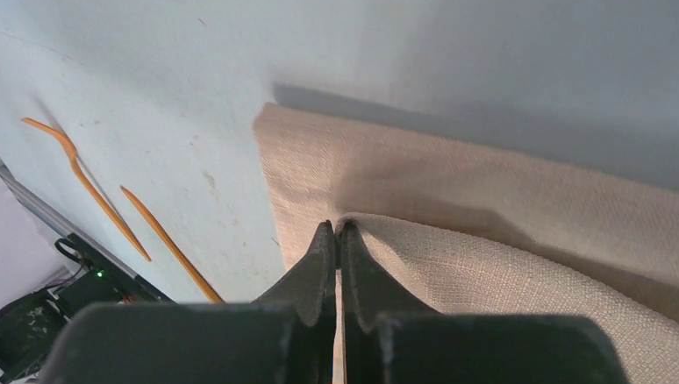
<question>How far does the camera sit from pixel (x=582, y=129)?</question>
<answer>10.0 cm</answer>
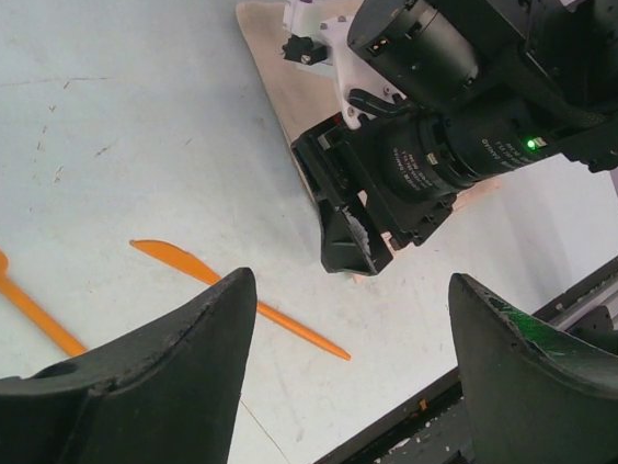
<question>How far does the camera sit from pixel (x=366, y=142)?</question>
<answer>28.6 cm</answer>
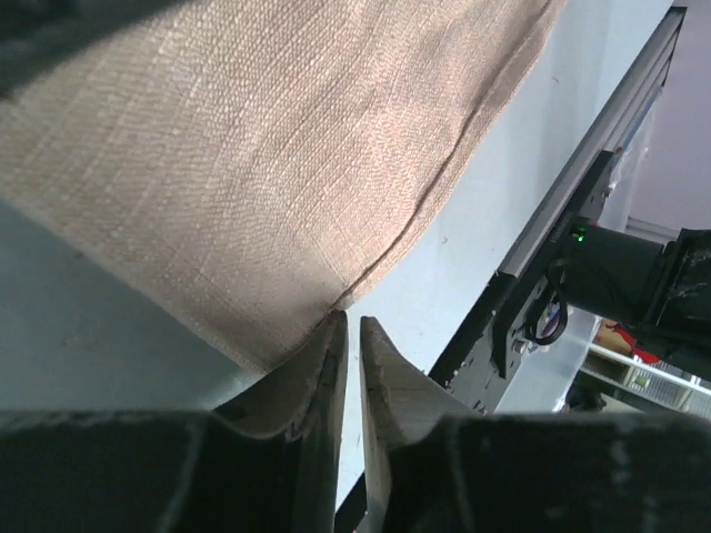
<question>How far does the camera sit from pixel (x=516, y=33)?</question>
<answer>18.4 cm</answer>
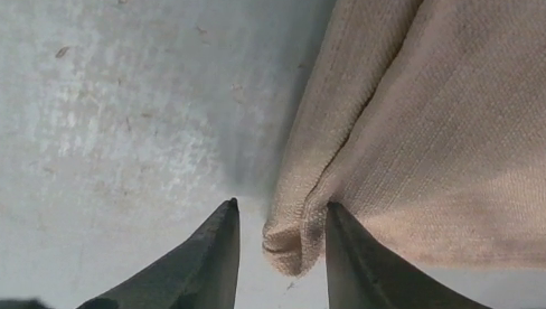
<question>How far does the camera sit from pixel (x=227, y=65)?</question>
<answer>11.3 cm</answer>
